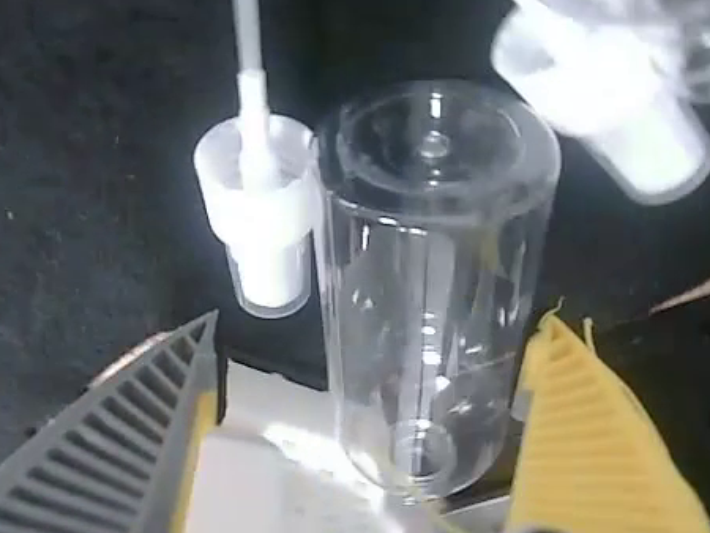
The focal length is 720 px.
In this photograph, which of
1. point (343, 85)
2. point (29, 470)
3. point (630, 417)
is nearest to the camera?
point (29, 470)

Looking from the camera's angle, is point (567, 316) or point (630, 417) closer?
point (630, 417)

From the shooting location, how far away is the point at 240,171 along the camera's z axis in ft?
0.450

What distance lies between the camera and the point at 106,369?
0.199 m

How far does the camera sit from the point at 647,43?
13.0cm

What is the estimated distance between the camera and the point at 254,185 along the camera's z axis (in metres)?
0.136

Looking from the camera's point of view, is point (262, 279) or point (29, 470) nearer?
point (29, 470)

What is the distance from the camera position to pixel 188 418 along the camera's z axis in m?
0.106

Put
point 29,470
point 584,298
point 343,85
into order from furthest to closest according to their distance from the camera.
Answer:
1. point 584,298
2. point 343,85
3. point 29,470

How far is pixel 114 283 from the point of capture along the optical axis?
0.583 ft

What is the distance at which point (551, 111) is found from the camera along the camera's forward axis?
0.457 feet

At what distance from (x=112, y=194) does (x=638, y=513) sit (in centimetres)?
12.1

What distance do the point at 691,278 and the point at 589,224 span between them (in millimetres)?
31

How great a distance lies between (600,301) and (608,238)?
0.067ft

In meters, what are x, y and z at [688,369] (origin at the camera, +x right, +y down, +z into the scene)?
(0.086, 0.027, 0.195)

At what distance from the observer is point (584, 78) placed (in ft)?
0.438

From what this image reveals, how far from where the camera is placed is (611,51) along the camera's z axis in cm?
13.0

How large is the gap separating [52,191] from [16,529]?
0.315 ft

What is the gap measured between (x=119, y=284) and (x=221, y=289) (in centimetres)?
2.6

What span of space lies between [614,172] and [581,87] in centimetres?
2.5

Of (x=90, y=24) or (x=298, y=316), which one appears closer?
(x=90, y=24)

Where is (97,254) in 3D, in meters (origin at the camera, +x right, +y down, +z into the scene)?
(-0.063, -0.003, 0.172)

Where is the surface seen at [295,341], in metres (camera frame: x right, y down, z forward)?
(-0.016, 0.020, 0.192)
